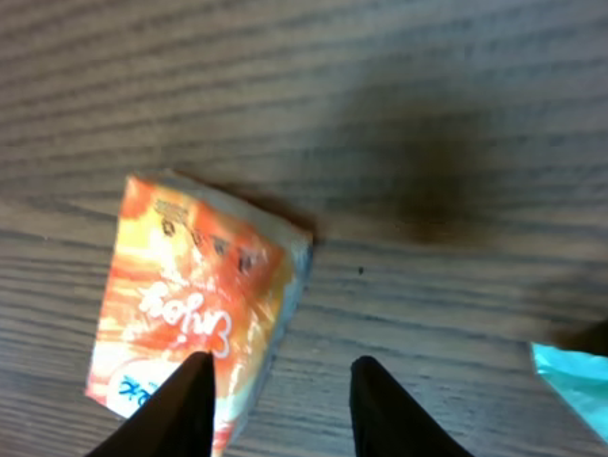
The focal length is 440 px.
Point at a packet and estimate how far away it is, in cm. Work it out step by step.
Position in the image: (197, 312)
Opposite edges: (108, 278), (275, 348)
Span in the image = sqrt((275 - 108)**2 + (348 - 278)**2) = 181 px
Physical span ~ 5.3 cm
Depth = focal length * physical span / span in the image = 440 * 5.3 / 181 = 12.9 cm
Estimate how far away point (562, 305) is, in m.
0.12
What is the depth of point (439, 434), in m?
0.06
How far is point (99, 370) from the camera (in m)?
0.14
